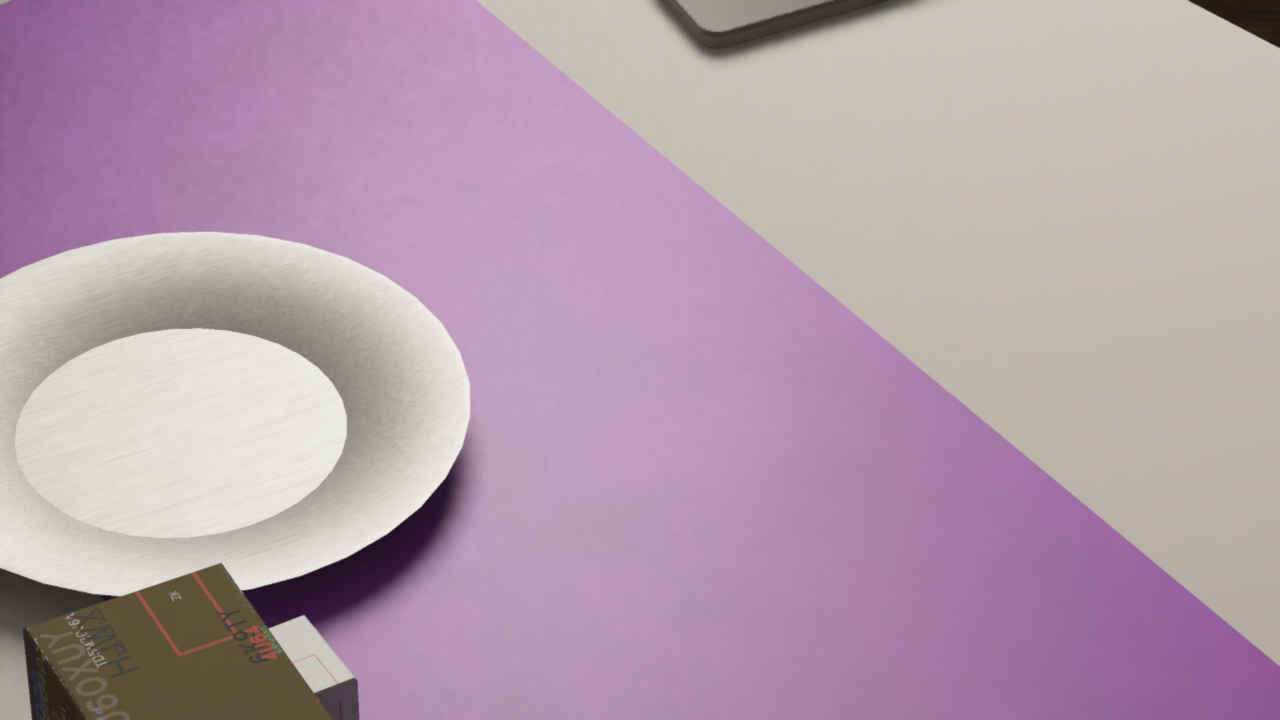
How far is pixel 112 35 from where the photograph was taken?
2.063 metres

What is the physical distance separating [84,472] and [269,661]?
0.347 m

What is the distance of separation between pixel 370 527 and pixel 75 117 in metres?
0.297

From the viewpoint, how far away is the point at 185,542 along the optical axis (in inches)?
71.11

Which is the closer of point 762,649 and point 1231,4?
point 762,649

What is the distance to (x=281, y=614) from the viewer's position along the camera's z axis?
1.785m

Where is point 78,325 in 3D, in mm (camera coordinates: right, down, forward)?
(-209, -13, 1901)

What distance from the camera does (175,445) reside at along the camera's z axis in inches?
72.90

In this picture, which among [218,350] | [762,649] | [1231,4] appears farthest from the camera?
[1231,4]

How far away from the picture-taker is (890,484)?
1.840m

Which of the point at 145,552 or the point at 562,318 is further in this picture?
the point at 562,318

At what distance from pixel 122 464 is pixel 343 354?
9.7cm

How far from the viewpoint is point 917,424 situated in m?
1.867

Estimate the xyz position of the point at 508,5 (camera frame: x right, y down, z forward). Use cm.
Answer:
(-5.4, -14.4, 208.1)

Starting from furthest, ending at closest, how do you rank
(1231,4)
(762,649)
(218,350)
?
(1231,4) → (218,350) → (762,649)

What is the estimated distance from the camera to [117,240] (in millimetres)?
1930

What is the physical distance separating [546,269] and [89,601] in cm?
24.7

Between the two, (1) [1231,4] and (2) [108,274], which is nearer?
(2) [108,274]

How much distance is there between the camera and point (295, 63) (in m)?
2.047

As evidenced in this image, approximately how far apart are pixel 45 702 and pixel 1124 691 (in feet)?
1.358

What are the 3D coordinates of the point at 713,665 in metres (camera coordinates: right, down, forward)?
(0.025, 0.105, 1.764)

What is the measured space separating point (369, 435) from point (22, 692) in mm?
172

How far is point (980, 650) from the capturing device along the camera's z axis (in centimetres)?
177.0
